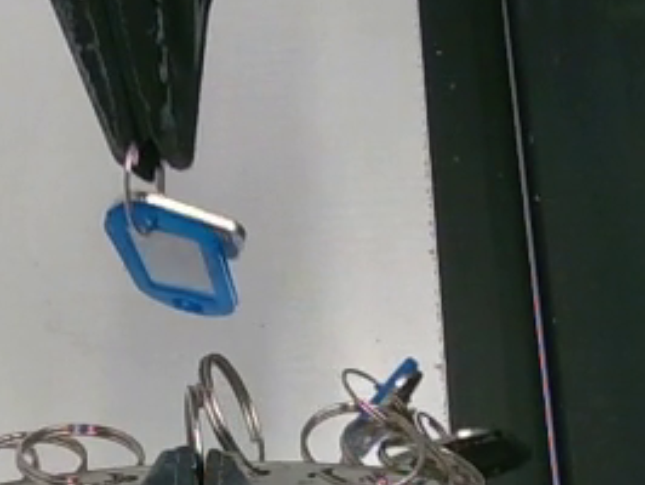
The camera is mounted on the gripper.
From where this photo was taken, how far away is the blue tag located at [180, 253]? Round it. 17cm, roughly.
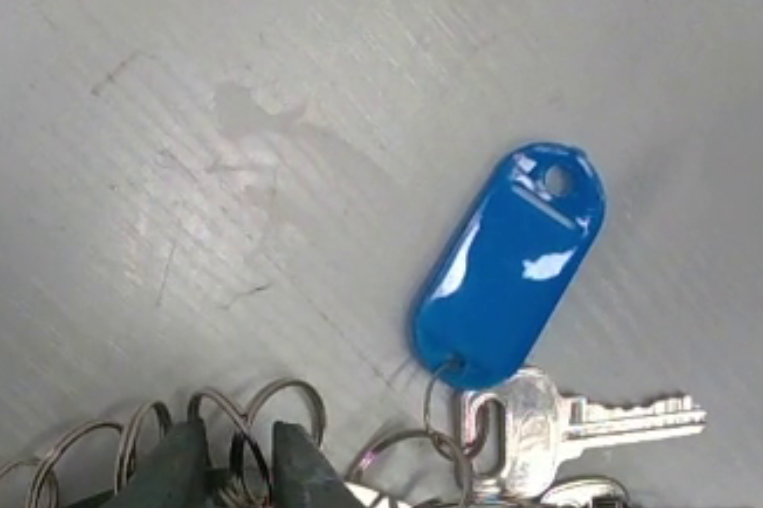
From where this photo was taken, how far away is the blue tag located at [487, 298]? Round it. 16cm, roughly.
